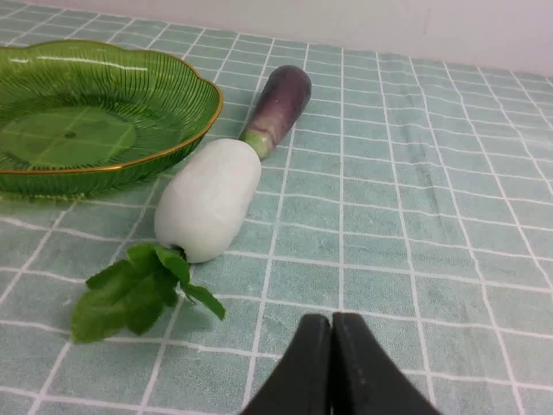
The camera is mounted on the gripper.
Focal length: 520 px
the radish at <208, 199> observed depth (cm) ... 32.1
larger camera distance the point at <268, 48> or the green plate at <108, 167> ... point at <268, 48>
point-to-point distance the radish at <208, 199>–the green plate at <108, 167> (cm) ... 8.0
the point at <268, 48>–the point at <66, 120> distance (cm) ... 30.9
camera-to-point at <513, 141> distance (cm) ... 53.1
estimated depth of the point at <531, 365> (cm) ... 29.0
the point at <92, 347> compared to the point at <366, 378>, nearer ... point at <366, 378>
